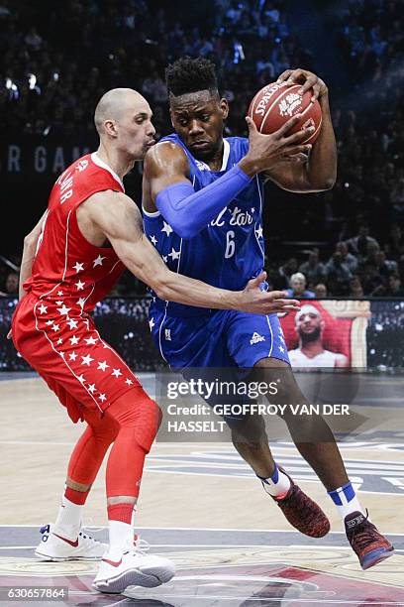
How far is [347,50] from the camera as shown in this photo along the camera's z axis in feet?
55.7

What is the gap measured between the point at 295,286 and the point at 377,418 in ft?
11.4

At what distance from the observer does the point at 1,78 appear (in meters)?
16.3

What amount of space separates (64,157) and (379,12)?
579 centimetres

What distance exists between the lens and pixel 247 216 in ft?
13.9

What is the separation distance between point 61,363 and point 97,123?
0.96 m

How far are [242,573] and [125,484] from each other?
58 cm

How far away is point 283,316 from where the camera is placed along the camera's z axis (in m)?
11.3

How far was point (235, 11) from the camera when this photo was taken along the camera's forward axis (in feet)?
57.2

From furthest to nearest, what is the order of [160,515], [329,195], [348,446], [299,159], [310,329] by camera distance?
[329,195], [310,329], [348,446], [160,515], [299,159]

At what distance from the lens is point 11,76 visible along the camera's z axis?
16.3 m

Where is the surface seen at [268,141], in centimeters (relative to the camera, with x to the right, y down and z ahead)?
(24, -58, 372)

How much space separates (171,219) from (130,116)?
0.51 metres

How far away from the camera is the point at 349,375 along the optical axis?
1173 centimetres

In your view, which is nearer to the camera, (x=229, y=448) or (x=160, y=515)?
(x=160, y=515)

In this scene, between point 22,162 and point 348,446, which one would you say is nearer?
point 348,446

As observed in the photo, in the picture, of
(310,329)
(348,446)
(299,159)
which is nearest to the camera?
(299,159)

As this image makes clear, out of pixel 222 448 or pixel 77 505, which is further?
pixel 222 448

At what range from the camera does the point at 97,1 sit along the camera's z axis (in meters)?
17.6

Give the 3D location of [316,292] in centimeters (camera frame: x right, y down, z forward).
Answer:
(141, -14, 1282)

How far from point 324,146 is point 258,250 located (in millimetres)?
509

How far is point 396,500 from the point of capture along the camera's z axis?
5.44 m

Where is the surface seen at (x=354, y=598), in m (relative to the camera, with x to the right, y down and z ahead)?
(0.52, 0.99, 3.50)
